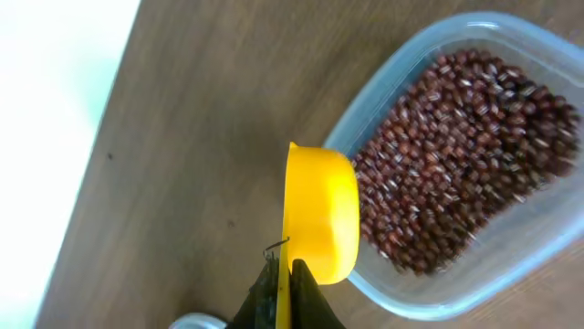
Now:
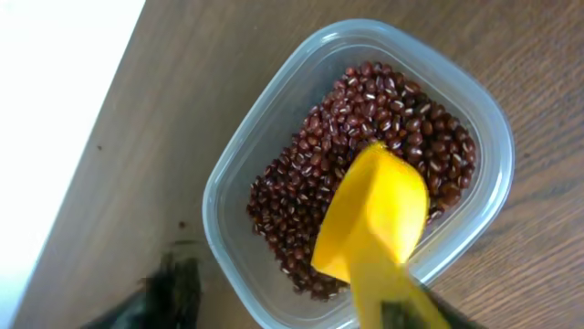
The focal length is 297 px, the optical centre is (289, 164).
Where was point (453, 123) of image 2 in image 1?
[558, 102]
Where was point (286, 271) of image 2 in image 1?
[385, 256]
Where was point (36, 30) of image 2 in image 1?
[34, 37]
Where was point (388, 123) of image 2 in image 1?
[483, 107]
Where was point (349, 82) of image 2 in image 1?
[443, 71]
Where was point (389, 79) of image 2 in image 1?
[490, 66]
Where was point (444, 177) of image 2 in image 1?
[551, 152]
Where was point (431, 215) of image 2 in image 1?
[537, 186]
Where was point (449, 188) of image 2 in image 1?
[557, 161]
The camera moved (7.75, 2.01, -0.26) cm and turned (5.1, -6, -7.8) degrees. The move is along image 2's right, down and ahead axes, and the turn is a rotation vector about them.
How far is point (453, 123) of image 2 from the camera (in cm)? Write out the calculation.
Same point in image 1: (558, 102)
Lens distortion: small
Without the rotation = (558, 102) rotated by (-5.1, 6, 7.8) degrees = (623, 167)
Parallax in x = 623 - 453 = 170 px
Pixels from centre = 623 - 289 = 334 px
Depth = (focal length × move right - pixels from centre × move ahead) / parallax = (297 × 7.75 - 334 × (-0.26)) / 170 = (2301.75 - (-86.84)) / 170 = 2388.59 / 170 = 14.1 cm
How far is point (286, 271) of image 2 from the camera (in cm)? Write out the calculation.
Same point in image 1: (385, 256)
Lens distortion: small
Without the rotation = (385, 256) rotated by (-5.1, 6, 7.8) degrees = (408, 306)
Parallax in x = 408 - 286 = 122 px
Pixels from centre = 408 - 289 = 119 px
Depth = (focal length × move right - pixels from centre × move ahead) / parallax = (297 × 7.75 - 119 × (-0.26)) / 122 = (2301.75 - (-30.94)) / 122 = 2332.69 / 122 = 19.1 cm
